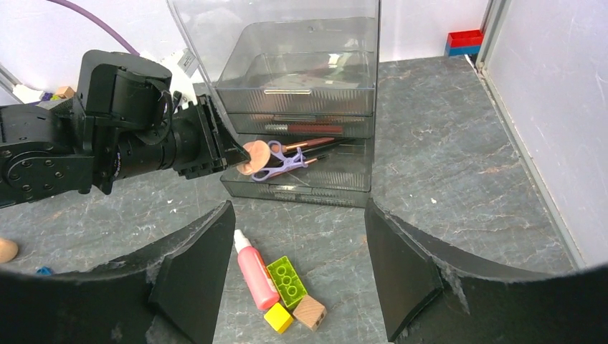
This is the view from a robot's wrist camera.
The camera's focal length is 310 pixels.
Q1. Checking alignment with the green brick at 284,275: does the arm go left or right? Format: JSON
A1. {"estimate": "left"}

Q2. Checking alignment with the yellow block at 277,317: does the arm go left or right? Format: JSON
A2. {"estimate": "left"}

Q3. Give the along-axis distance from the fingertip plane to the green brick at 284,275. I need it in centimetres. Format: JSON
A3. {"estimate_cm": 7.8}

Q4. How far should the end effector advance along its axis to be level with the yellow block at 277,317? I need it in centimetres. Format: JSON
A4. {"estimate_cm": 2.3}

